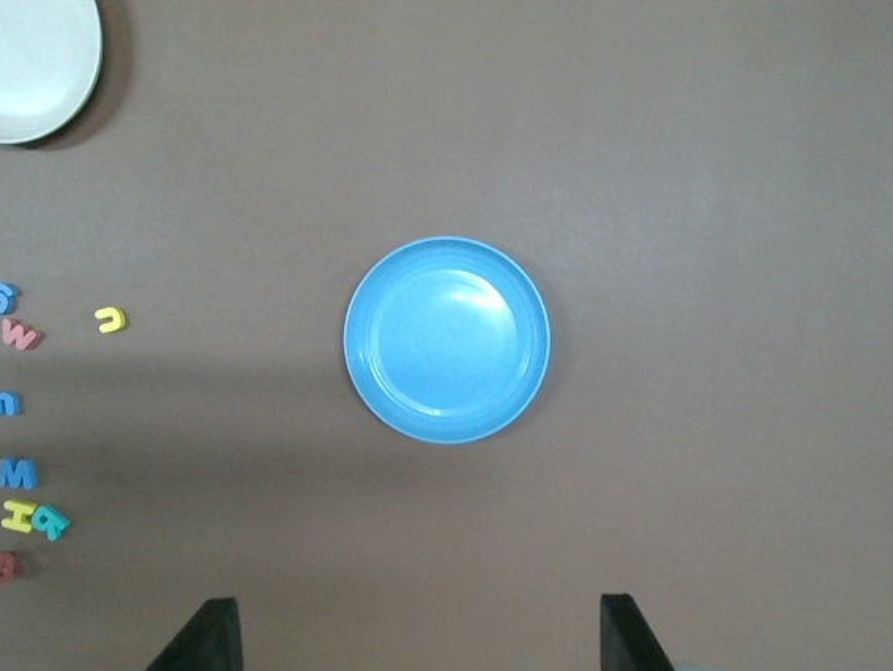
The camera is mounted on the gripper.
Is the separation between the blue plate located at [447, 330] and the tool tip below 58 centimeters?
Yes.
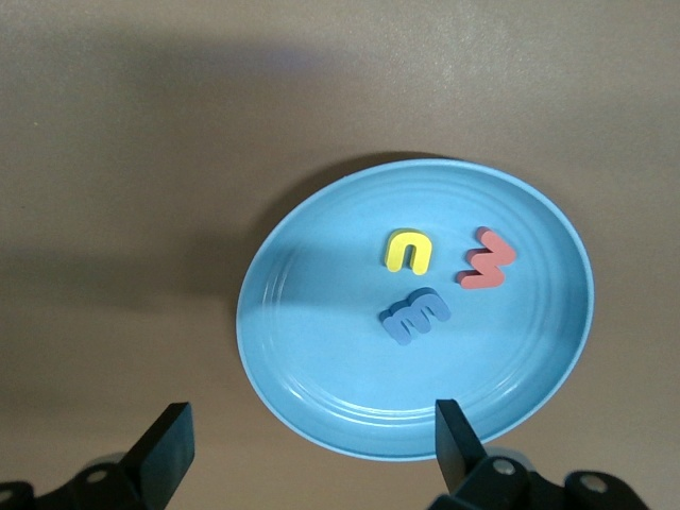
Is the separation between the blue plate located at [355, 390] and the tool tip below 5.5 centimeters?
No.
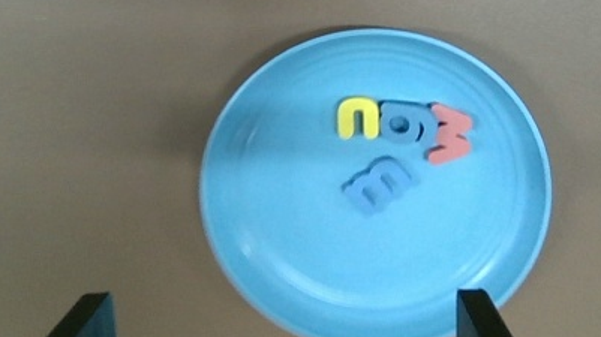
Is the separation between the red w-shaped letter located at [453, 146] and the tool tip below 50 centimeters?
Yes.
